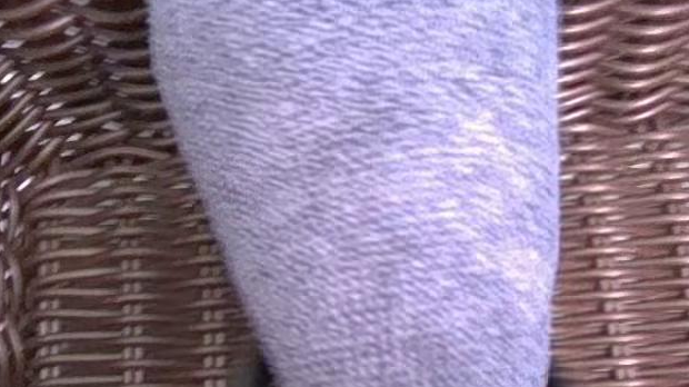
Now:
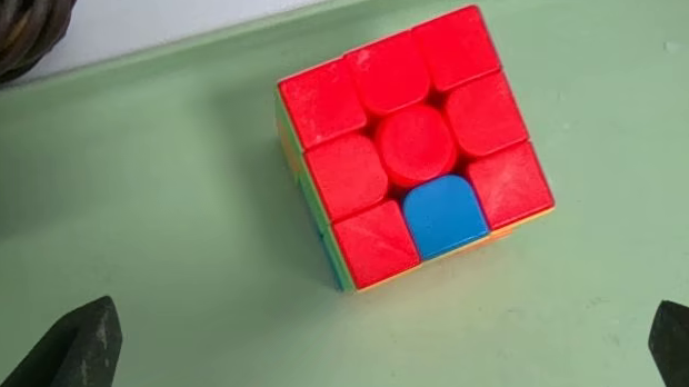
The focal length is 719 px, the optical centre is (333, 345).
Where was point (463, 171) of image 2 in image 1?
out of view
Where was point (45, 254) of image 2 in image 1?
out of view
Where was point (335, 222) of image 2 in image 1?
out of view
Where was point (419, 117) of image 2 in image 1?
out of view
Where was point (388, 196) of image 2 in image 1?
out of view
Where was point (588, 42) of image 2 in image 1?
out of view
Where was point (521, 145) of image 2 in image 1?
out of view
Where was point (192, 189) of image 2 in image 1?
out of view
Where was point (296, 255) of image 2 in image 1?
out of view
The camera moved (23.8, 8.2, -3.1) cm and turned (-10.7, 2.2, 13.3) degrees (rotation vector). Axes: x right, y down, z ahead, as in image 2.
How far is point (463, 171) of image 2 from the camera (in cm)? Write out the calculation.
In image 1: out of view, so can't triangulate
Depth ≈ 18.1 cm
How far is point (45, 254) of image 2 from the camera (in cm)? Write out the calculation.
In image 1: out of view, so can't triangulate
Depth ≈ 23.1 cm
